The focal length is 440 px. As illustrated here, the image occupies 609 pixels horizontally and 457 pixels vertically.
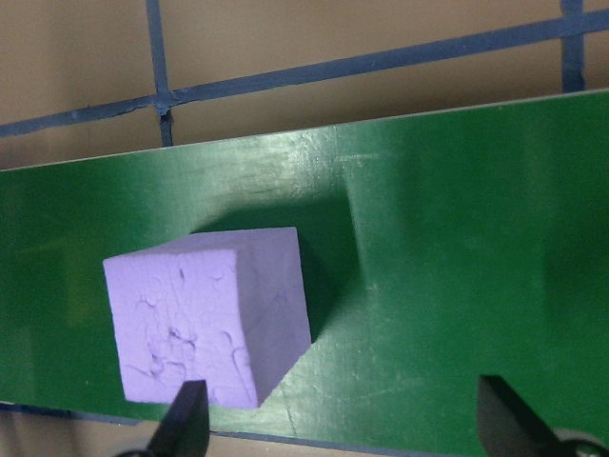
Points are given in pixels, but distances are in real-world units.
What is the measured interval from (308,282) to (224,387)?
0.209 feet

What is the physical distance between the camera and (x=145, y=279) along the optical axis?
165mm

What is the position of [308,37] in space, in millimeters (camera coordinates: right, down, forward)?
(0, -111, 255)

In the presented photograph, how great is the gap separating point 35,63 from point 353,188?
27.9 cm

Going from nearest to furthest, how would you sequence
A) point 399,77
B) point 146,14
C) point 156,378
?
point 156,378 < point 399,77 < point 146,14

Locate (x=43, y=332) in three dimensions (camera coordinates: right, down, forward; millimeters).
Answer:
(-160, 63, 265)

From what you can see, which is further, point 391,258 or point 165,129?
point 165,129

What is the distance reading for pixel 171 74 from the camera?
288 mm

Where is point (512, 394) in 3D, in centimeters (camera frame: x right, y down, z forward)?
(6.0, 4.9, 13.0)

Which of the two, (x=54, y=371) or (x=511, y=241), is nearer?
(x=511, y=241)

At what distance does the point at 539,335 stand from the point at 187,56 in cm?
25.3

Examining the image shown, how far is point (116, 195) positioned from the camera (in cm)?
23.2

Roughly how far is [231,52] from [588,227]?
21.6 cm

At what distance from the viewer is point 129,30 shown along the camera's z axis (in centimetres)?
29.4

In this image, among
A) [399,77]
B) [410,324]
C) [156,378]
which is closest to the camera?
[156,378]

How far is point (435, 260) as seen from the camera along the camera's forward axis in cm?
18.5

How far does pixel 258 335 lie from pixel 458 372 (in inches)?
3.53

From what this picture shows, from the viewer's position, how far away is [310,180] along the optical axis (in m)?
0.196

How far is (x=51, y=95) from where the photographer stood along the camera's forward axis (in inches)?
12.76

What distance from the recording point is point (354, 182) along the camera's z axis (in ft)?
0.624

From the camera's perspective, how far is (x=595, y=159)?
16.1 cm

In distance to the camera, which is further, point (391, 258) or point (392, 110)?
point (392, 110)

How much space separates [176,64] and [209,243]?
16.4 centimetres
